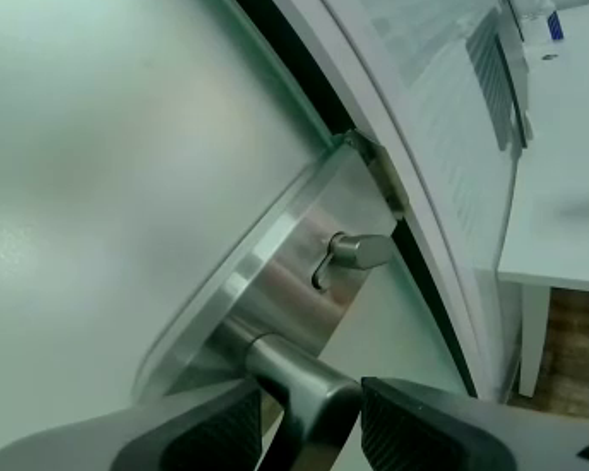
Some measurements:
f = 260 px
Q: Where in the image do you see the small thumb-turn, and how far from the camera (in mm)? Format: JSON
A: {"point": [351, 249], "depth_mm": 112}
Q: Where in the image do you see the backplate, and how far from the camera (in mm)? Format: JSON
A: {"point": [271, 278], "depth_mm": 107}
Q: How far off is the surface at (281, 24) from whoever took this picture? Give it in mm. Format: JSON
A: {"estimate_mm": 114}
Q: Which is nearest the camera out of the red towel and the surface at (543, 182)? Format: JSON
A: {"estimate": null}
